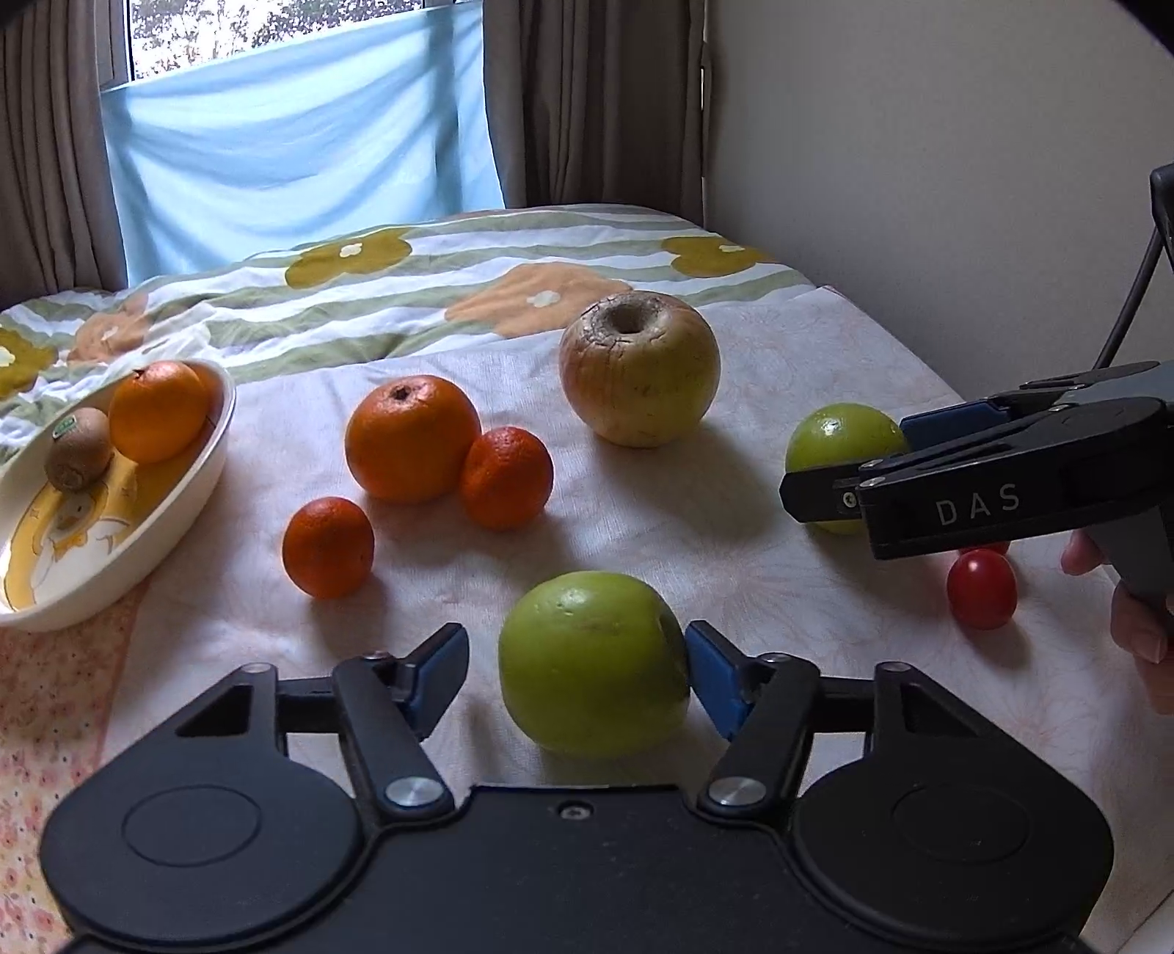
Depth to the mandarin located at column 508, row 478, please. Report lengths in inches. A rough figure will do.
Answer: approx. 8 in
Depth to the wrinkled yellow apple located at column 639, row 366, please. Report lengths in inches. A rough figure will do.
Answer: approx. 8 in
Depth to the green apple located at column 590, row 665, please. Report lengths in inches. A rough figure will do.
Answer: approx. 5 in
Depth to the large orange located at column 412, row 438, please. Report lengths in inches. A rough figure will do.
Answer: approx. 8 in
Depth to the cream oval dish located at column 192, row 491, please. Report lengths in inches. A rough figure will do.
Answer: approx. 8 in
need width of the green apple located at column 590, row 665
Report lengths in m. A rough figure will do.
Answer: approx. 0.05 m
